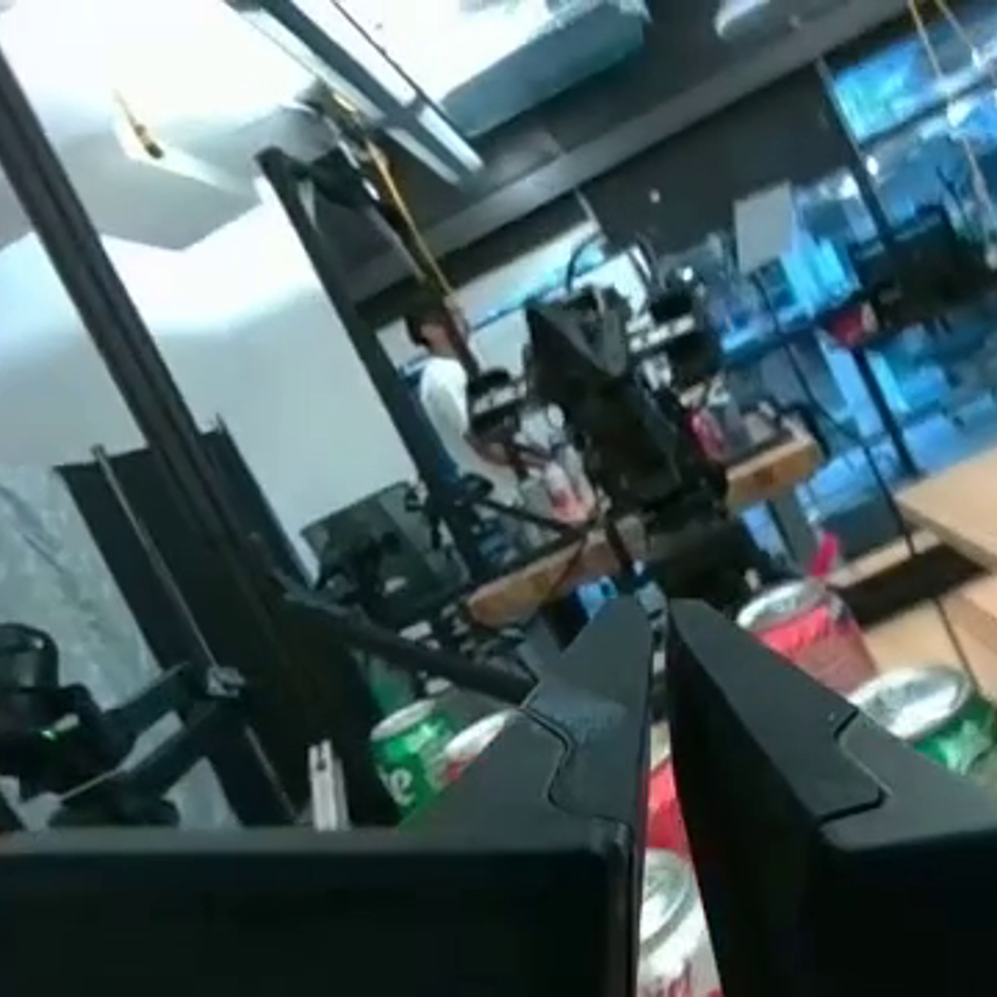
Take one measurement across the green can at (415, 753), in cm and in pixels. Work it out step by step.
Real size ≈ 6.5 cm
Edge pixels: (382, 774), (453, 731)
Size in pixels = √((453 − 382)² + (774 − 731)²) = 83 px
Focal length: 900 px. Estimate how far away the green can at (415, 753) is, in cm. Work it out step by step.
Depth = focal length × real size ÷ size in pixels = 900 × 6.5 ÷ 83 = 70.5 cm
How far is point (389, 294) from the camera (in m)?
3.708
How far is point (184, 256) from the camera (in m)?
3.826
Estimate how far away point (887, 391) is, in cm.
406.8
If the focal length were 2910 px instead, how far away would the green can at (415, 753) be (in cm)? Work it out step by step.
Depth = focal length × real size ÷ size in pixels = 2910 × 6.5 ÷ 83 = 227.9 cm
